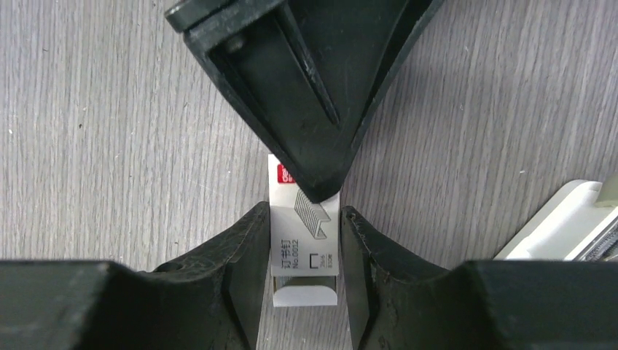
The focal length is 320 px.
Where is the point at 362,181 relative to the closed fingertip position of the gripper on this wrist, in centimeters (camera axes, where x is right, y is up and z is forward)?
(2.8, 1.4, 0.1)

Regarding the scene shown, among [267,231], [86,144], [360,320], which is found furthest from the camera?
[86,144]

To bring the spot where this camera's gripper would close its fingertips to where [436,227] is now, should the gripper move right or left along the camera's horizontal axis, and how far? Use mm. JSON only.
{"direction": "right", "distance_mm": 64}

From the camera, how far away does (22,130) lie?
0.498ft

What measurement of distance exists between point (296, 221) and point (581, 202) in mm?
123

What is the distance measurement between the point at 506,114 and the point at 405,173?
5.3 cm

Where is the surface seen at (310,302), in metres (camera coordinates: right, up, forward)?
(0.000, -0.058, 0.143)

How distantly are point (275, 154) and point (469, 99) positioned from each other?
0.317ft

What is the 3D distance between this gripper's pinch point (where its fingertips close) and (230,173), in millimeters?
40

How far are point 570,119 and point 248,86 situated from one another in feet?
0.484

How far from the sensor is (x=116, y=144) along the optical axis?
0.151m

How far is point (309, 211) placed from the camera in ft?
0.444

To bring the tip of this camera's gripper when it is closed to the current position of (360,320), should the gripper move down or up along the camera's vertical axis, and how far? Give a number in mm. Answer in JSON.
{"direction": "down", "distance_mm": 23}

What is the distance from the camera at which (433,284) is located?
4.3 centimetres

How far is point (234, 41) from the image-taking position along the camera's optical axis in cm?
8.5

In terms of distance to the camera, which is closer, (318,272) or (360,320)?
(360,320)

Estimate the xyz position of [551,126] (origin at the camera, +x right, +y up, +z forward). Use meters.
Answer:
(0.111, 0.023, 0.145)

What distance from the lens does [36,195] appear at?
15.6cm

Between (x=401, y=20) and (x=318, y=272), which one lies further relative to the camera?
(x=318, y=272)

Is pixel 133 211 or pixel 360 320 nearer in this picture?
pixel 360 320

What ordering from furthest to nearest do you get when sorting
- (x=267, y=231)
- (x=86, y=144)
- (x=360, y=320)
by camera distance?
(x=86, y=144) > (x=267, y=231) > (x=360, y=320)

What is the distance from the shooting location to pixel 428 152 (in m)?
0.148

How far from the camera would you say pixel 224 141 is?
0.150 metres

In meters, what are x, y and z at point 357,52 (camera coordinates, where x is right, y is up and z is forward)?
(0.014, 0.038, 0.095)

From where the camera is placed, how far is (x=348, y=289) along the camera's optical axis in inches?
4.37

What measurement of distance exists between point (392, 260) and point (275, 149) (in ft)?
0.167

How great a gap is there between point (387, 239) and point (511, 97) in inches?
3.87
